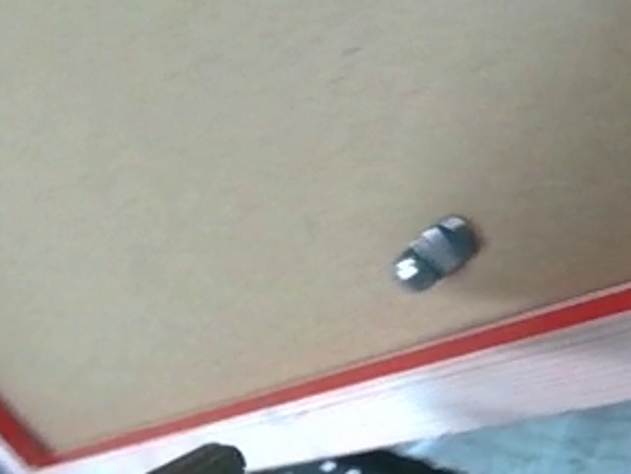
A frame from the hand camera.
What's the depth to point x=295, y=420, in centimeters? 23.3
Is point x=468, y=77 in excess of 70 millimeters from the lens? yes
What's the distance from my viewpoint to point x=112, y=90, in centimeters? 20.9
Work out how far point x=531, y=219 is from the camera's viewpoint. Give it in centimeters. 15.8
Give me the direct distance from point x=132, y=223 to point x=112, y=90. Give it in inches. 1.4
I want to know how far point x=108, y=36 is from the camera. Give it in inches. 7.9
